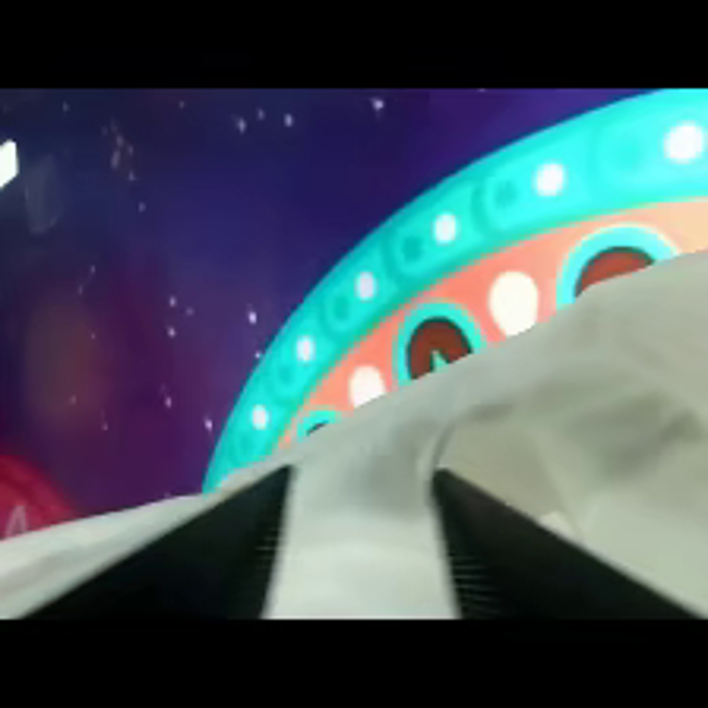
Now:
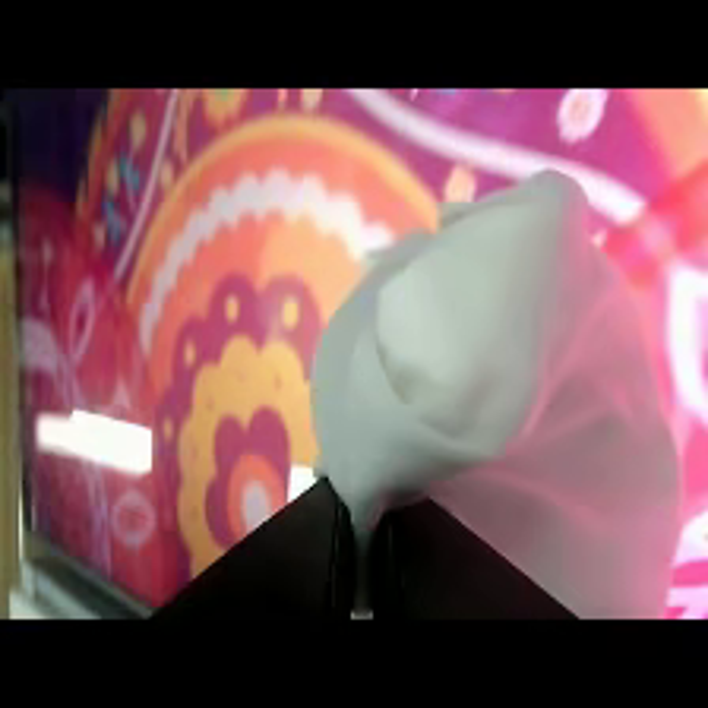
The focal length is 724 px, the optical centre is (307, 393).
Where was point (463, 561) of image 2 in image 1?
on the gripper
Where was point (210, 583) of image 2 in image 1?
on the gripper
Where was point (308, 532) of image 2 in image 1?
on the gripper
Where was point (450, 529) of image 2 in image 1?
on the gripper
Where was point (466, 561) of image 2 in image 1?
on the gripper
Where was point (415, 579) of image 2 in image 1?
on the gripper
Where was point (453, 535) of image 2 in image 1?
on the gripper
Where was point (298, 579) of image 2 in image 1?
on the gripper
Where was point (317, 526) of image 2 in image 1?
on the gripper
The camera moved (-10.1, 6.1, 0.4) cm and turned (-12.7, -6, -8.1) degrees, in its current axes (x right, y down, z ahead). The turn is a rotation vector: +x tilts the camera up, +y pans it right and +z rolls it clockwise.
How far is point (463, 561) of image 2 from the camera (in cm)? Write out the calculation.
In image 1: it moves with the camera, so can't triangulate
Depth: about 12.1 cm
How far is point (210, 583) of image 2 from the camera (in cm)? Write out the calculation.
In image 1: it moves with the camera, so can't triangulate
Depth: about 11.1 cm
